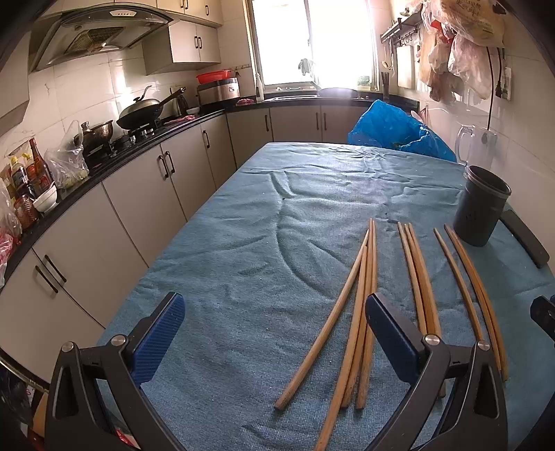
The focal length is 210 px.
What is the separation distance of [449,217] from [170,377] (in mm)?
445

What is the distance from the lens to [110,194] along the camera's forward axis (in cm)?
66.8

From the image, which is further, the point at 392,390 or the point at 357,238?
the point at 357,238

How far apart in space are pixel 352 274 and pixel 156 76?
2.003m

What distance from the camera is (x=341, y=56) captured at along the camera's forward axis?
1406 mm

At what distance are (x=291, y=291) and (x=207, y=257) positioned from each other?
11.5 centimetres

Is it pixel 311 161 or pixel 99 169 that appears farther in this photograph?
pixel 99 169

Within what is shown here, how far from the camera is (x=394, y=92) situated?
1361 millimetres

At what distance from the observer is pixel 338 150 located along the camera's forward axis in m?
0.526

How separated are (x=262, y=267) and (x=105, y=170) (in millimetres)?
838

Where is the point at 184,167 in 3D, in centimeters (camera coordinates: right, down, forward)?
(-53.0, -37.5, 112.4)

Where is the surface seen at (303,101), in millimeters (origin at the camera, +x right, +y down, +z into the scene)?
(195, -909, 1271)

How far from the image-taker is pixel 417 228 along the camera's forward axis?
0.265 metres

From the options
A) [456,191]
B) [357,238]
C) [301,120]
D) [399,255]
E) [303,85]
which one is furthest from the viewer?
[303,85]

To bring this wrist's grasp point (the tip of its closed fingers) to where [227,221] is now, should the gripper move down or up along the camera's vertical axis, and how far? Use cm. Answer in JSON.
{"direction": "up", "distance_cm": 5.1}

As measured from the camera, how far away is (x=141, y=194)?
0.836 m

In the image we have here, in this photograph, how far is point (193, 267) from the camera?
246 mm

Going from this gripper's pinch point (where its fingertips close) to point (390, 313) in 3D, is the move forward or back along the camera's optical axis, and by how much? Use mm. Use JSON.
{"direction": "back", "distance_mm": 48}

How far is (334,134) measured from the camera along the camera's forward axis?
4.490 feet

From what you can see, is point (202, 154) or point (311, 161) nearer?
point (311, 161)

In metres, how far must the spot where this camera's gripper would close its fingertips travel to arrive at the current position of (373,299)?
0.060

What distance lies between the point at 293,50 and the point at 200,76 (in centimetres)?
90.9

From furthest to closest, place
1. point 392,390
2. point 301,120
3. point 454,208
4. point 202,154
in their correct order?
point 301,120
point 202,154
point 454,208
point 392,390

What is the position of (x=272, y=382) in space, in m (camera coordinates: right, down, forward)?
(-0.002, 0.120, 0.140)

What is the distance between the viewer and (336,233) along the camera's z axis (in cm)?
27.3

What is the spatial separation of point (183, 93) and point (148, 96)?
41.4cm

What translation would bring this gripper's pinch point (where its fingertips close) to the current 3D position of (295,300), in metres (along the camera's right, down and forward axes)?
(0.019, 0.033, 0.073)
